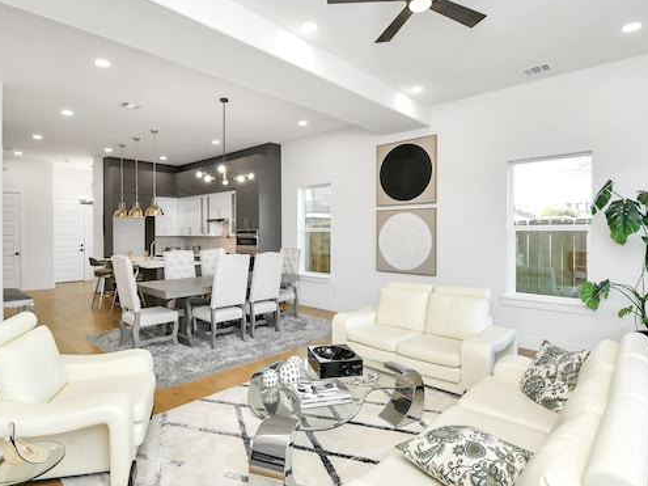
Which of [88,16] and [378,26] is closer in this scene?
[88,16]

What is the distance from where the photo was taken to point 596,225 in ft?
13.9

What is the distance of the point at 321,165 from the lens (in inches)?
263

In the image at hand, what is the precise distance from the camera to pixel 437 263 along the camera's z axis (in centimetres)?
536

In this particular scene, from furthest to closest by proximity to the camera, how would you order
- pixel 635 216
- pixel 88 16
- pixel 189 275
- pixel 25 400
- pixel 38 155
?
pixel 38 155 → pixel 189 275 → pixel 635 216 → pixel 88 16 → pixel 25 400

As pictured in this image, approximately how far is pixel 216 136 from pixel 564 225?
5191 mm

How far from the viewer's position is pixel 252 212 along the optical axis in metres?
7.13

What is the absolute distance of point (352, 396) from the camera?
2392 mm

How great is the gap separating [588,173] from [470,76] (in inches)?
63.7

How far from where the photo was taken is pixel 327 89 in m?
3.89

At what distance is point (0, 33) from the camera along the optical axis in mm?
3074

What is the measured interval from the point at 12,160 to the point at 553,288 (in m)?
10.2

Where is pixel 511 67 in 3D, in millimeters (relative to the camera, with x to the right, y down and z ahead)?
(1890, -1788, 4148)

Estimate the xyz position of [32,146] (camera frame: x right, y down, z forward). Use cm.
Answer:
(-546, -181, 693)

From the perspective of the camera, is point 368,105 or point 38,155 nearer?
point 368,105

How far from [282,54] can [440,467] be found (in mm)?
3039

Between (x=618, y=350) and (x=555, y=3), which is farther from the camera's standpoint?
(x=555, y=3)

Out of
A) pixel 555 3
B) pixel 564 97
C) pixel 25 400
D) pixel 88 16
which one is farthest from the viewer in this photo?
pixel 564 97

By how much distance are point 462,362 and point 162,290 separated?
3.04 metres

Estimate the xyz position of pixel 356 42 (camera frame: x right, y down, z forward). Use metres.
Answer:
(0.28, -1.78, 3.52)

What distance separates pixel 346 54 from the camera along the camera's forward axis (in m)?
3.75

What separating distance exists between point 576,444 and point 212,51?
322cm

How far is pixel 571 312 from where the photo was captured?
4400 mm
